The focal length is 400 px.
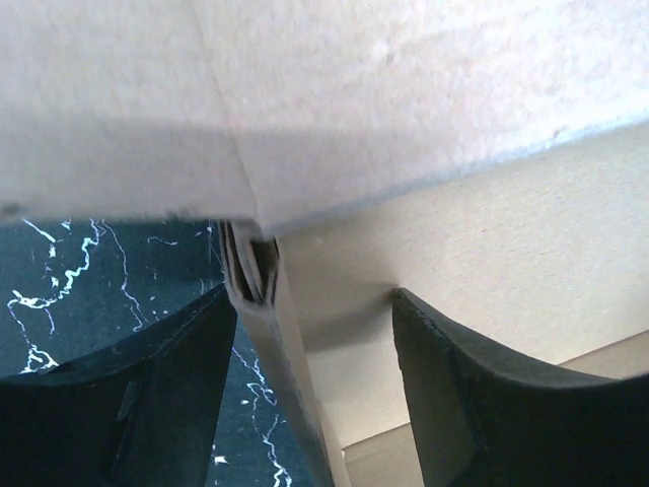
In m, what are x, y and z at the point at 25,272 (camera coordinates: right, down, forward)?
(-0.132, 0.012, 0.178)

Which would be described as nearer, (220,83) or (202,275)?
(220,83)

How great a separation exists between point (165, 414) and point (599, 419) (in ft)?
0.253

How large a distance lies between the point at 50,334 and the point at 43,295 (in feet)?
0.068

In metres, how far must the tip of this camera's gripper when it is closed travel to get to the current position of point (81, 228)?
0.109

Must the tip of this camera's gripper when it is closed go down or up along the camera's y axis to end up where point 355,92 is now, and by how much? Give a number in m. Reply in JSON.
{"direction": "up", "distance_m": 0.039}

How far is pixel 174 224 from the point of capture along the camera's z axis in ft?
0.595

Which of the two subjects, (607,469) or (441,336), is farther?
(441,336)

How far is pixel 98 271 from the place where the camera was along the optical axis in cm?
18.3

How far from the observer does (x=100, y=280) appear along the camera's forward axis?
184mm

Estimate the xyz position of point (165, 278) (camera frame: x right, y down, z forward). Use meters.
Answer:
(-0.072, 0.015, 0.189)

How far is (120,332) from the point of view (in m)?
0.194

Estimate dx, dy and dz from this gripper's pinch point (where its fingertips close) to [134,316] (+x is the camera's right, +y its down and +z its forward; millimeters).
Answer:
(-87, 15, 44)

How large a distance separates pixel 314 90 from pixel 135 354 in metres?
0.064

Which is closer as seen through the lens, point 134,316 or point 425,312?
point 425,312

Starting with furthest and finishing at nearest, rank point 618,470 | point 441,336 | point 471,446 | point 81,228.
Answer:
point 81,228 > point 441,336 > point 471,446 > point 618,470

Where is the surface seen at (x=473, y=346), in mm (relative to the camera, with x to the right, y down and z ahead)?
(35, 22, 88)

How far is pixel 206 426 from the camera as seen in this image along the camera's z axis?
11.5 cm

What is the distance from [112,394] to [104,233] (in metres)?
0.134

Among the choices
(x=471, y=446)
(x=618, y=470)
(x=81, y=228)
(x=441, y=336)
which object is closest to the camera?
(x=618, y=470)

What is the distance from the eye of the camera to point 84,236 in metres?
0.177

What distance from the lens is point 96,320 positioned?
0.625 feet

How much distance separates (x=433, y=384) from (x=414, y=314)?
25 millimetres

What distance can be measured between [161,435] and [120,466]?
1.4 centimetres

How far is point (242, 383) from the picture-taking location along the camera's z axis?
216mm

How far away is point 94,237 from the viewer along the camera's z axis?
0.178 m

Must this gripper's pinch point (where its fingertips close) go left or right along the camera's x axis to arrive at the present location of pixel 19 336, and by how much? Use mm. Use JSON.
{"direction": "left", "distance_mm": 140}
